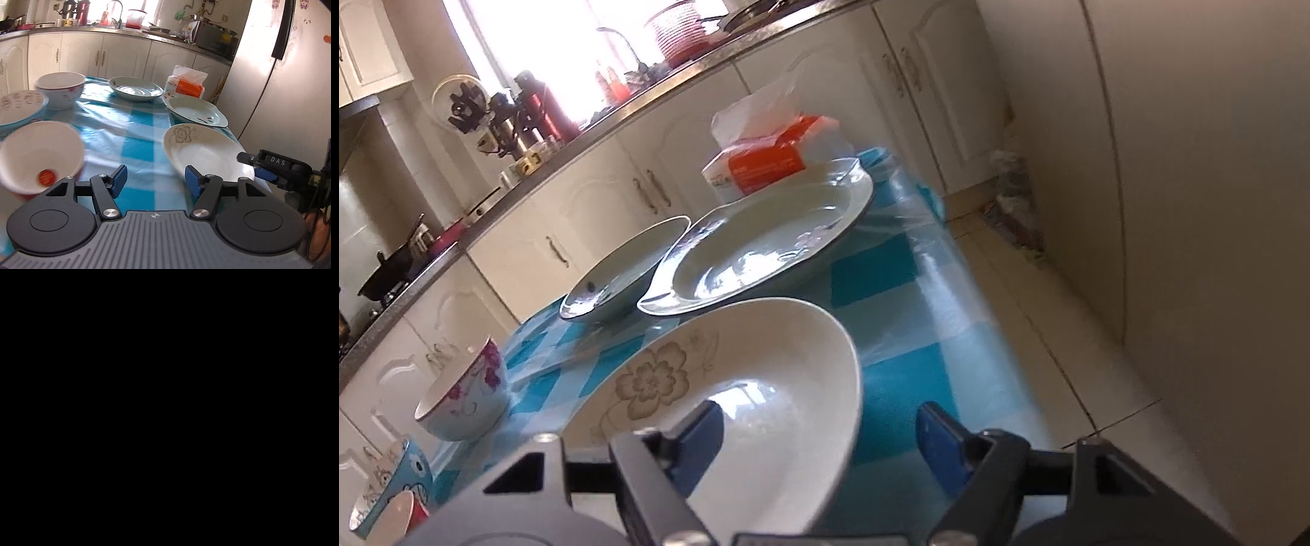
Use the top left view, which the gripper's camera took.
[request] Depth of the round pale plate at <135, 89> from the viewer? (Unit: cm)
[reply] 47.6
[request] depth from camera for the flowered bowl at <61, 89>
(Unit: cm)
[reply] 24.2
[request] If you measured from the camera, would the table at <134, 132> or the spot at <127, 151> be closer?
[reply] spot at <127, 151>
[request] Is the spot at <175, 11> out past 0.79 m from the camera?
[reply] Yes.
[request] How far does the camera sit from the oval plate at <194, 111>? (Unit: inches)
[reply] 17.4
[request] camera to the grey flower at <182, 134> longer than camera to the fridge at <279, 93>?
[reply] No.
